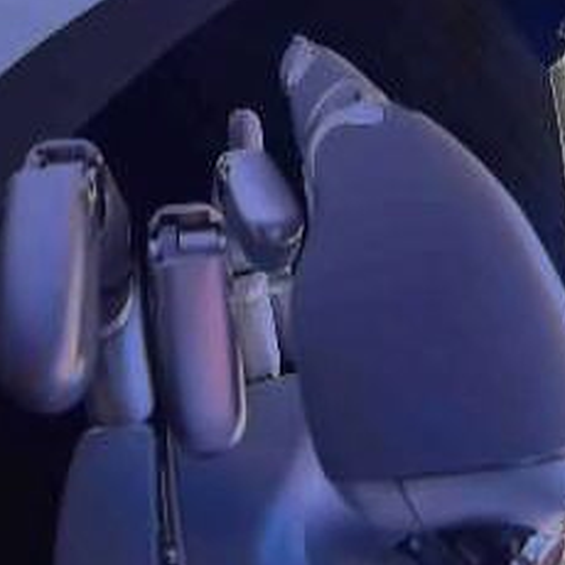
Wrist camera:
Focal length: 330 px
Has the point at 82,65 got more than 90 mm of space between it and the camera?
yes
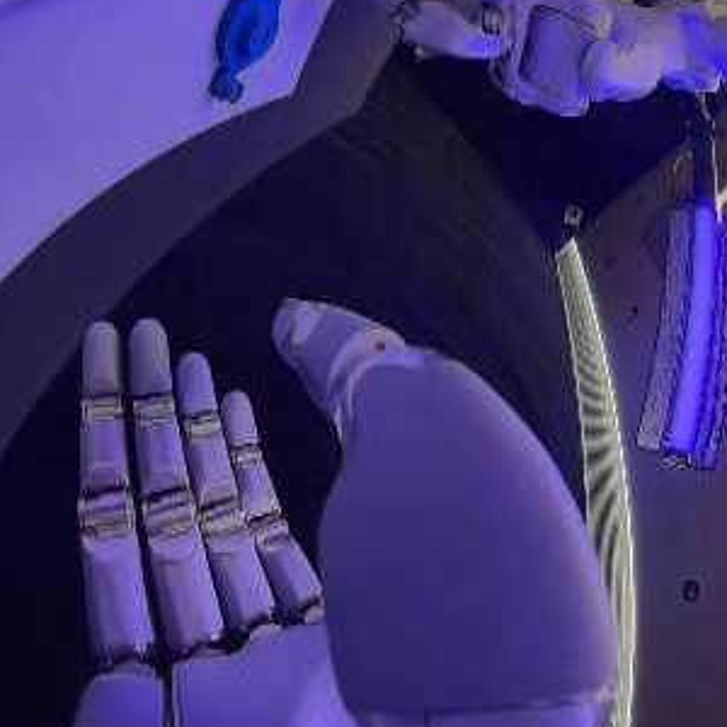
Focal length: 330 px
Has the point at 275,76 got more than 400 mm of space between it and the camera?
no
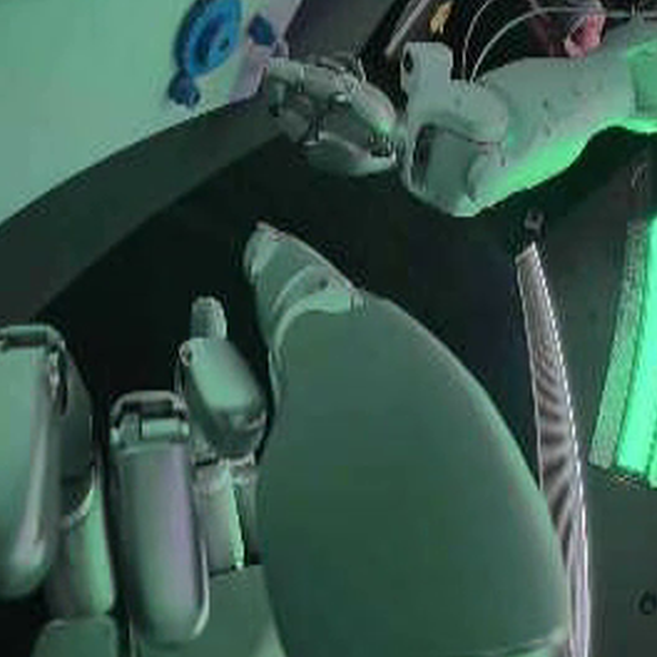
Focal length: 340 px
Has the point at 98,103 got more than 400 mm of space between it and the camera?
no
